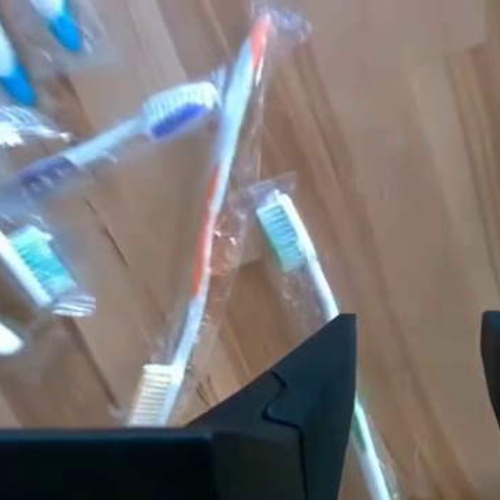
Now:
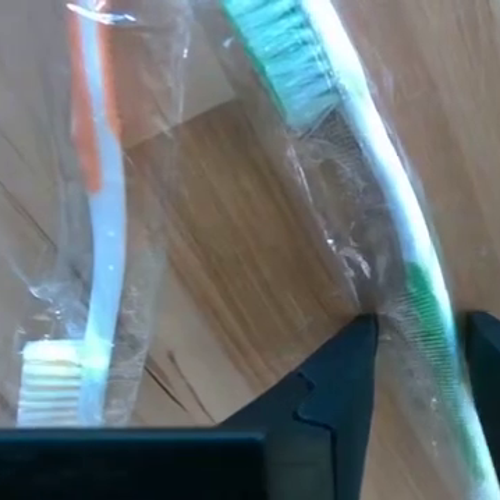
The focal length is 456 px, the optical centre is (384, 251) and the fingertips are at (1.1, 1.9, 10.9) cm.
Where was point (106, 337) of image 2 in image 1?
[183, 364]
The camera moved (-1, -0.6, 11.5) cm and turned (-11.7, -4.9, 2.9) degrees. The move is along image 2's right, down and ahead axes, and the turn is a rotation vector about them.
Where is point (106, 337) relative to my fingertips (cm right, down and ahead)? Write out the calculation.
Match in image 1: (183, 364)
Lens distortion: small
Corrected for the turn = (183, 364) rotated by (11.7, 4.9, -2.9) degrees = (237, 275)
Disparity in x = 237 − 106 = 131 px
Pixels from centre = 237 − 384 = -147 px
Depth = (focal length × move right − pixels from centre × move ahead) / disparity = (456 × (-1) − (-147) × 11.5) / 131 = (-456 − (-1690.5)) / 131 = 1234.5 / 131 = 9.4 cm
Right of the camera = (x − centre x) × depth / focal length = (106 − 384) × 9.4 / 456 = -5.7 cm
Down from the camera = (y − centre y) × depth / focal length = (337 − 251) × 9.4 / 456 = 1.8 cm
Offset = (right, down, depth) − fingertips = (-5.7, 1.8, 9.4) − (1.1, 1.9, 10.9) = (-6.8, -0.1, -1.5) cm
If I closed now, would that point be between the fingertips? no
